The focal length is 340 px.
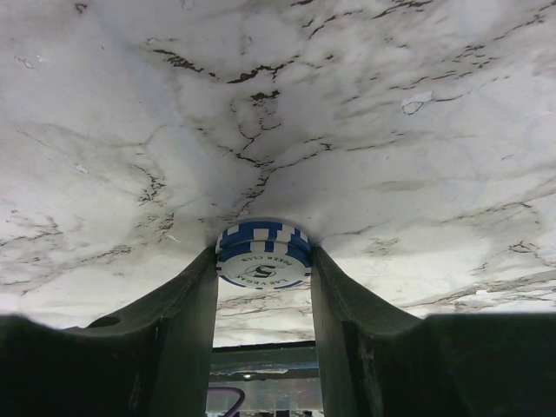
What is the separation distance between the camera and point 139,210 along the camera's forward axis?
0.124 m

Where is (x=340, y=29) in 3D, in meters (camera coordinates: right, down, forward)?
(0.012, -0.037, 0.070)

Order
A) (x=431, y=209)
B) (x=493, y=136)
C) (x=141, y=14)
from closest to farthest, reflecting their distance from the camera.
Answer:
(x=141, y=14) → (x=493, y=136) → (x=431, y=209)

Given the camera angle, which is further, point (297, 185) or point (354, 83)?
point (297, 185)

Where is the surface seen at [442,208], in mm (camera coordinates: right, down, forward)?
(58, 0, 122)

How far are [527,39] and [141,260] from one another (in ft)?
0.511

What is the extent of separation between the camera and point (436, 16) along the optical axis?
2.66 inches

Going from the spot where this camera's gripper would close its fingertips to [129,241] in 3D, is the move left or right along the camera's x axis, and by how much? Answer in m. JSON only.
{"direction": "left", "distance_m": 0.057}

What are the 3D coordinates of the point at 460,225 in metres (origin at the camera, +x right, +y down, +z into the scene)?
(0.070, 0.006, 0.132)

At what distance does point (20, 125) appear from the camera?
0.298ft

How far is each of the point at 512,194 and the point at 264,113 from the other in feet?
0.293

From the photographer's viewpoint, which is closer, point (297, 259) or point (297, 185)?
point (297, 185)

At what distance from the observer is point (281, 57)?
7.5cm

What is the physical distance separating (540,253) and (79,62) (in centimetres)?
18.4

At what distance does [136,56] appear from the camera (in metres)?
0.075

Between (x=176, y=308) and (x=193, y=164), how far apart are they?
4.3 centimetres

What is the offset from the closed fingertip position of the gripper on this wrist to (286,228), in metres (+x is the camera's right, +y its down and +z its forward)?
(0.008, -0.013, -0.019)

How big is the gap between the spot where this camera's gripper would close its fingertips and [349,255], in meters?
0.037

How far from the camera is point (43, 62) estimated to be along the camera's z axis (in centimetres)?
7.6

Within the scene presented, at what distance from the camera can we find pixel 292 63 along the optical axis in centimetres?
7.6

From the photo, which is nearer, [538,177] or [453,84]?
[453,84]

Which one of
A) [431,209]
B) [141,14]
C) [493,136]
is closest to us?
[141,14]

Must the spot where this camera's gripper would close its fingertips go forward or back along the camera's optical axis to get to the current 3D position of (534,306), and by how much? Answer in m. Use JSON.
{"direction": "forward", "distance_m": 0.057}

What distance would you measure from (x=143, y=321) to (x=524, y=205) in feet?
0.422

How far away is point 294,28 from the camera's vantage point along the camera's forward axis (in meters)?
0.070

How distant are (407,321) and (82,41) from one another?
90mm

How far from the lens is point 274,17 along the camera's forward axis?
0.068 m
